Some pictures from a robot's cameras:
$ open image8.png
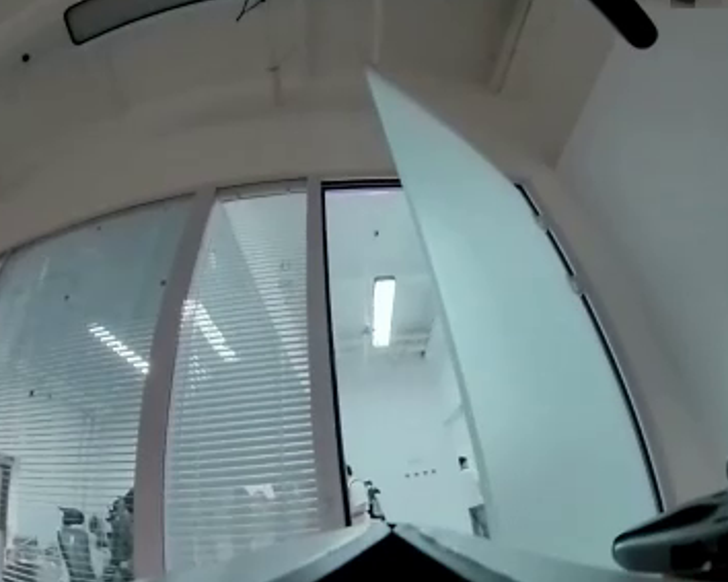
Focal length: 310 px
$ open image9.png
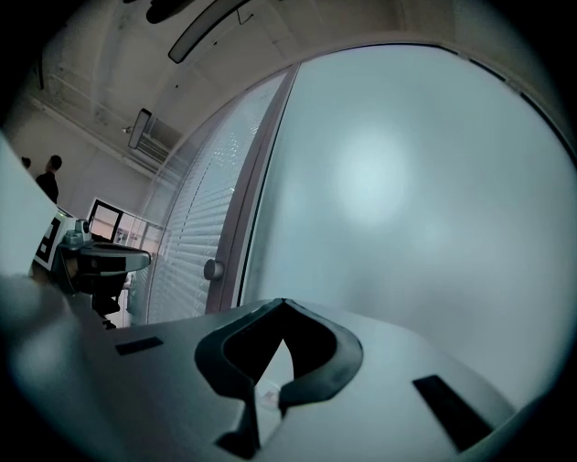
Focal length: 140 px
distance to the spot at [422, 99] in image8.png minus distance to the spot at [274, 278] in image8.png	0.94 m
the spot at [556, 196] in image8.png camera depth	1.31 m
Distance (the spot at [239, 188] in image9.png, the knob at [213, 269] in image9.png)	0.14 m
